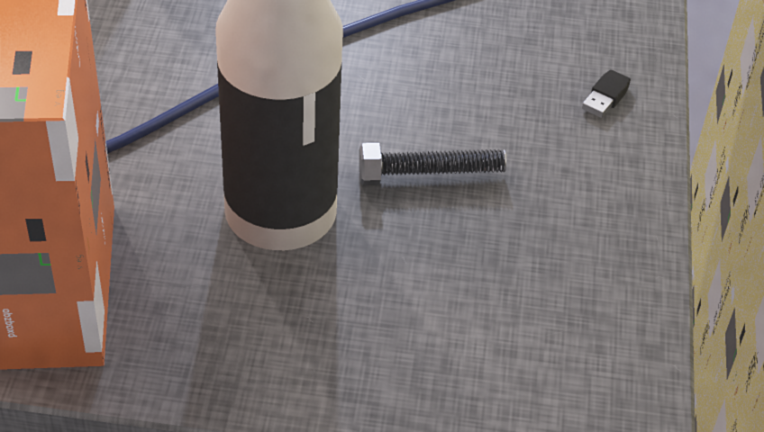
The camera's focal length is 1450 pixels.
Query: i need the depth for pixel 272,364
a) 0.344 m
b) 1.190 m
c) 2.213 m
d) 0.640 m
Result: d
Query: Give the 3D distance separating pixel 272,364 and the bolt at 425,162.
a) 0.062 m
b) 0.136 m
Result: b
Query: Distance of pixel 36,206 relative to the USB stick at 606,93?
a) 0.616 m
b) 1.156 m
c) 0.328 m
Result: c
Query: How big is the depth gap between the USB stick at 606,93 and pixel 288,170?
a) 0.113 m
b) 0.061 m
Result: a
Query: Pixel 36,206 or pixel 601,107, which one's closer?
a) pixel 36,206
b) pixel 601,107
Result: a
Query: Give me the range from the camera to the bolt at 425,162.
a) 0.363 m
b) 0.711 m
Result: b
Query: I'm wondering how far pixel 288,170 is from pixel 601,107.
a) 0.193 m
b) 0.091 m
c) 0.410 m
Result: a
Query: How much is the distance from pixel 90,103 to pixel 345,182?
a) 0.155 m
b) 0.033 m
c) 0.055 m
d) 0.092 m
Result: a
